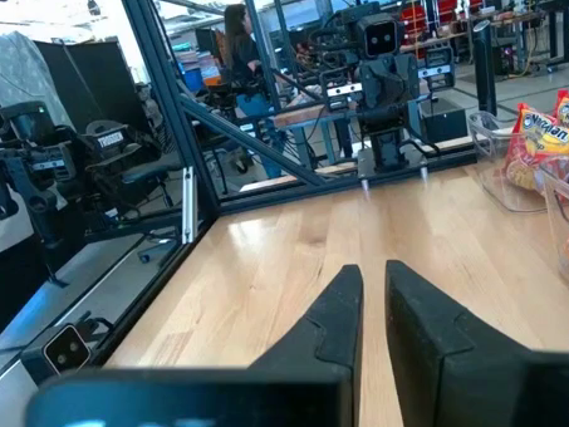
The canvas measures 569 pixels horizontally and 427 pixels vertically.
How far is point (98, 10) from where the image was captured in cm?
372.4

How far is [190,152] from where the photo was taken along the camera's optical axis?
761mm

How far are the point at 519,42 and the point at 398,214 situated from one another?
4.851 m

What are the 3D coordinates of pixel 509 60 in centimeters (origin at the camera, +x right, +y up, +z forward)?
(255.2, 173.6, 438.8)

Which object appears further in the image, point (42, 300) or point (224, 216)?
point (42, 300)

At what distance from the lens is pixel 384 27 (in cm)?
54.8

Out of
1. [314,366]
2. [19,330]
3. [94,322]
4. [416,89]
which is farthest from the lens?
[19,330]

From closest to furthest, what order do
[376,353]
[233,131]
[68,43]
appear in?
[376,353]
[233,131]
[68,43]

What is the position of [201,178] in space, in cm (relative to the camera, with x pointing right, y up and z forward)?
(-15.2, 6.4, 78.0)

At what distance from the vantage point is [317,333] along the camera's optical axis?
6.7 centimetres

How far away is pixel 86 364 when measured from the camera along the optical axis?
17.23 inches

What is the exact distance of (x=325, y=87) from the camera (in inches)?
22.71

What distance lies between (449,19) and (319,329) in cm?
462.4

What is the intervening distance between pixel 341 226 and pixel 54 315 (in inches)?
94.25

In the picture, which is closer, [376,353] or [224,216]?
[376,353]

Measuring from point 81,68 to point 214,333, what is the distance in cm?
361.9

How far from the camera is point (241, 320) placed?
44.6cm

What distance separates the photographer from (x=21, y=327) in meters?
2.435

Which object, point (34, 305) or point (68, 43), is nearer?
point (34, 305)

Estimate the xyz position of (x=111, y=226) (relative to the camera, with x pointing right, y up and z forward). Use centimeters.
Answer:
(-35.0, -2.7, 86.8)

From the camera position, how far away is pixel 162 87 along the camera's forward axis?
0.721 metres

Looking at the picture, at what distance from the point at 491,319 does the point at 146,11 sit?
0.669 meters

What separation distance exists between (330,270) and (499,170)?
29.9cm
